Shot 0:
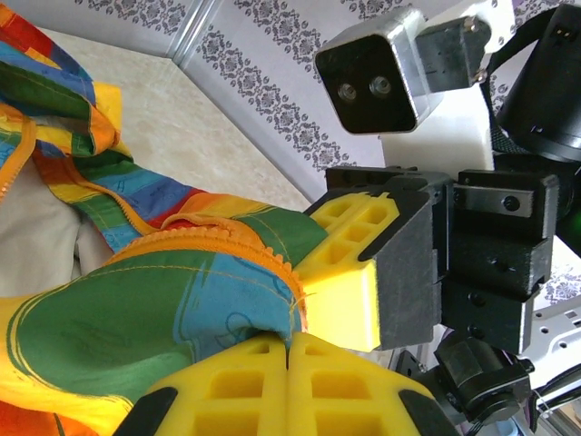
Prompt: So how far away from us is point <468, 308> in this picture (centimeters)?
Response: 15 centimeters

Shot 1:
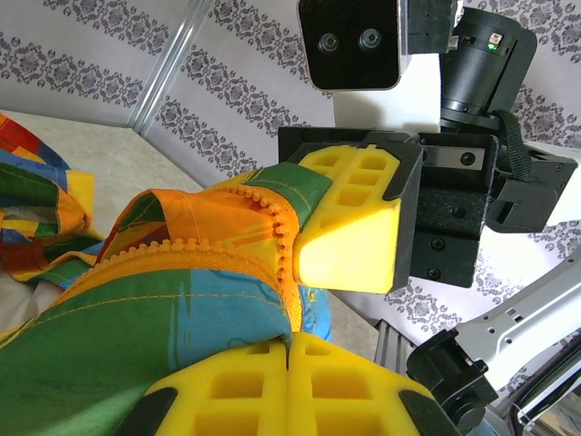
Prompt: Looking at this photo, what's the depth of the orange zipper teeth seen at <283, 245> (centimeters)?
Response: 10 centimeters

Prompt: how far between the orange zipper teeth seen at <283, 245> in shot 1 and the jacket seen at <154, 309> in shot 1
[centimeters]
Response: 4 centimeters

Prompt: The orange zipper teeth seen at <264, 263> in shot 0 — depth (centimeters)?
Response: 9 centimeters

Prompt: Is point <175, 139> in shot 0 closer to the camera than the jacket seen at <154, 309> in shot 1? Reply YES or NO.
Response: NO

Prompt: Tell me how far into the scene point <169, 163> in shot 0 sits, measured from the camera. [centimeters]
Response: 49 centimeters

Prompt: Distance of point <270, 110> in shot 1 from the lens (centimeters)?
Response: 77 centimeters

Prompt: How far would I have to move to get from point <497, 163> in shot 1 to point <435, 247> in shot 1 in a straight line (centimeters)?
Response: 11 centimeters

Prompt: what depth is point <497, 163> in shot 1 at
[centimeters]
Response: 23 centimeters

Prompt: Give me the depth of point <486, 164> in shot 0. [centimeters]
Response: 15 centimeters

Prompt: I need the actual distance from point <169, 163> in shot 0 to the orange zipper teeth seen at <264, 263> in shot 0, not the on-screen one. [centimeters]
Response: 44 centimeters

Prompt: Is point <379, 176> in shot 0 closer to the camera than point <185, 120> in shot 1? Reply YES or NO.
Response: YES

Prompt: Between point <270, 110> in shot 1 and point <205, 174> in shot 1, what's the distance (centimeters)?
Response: 22 centimeters

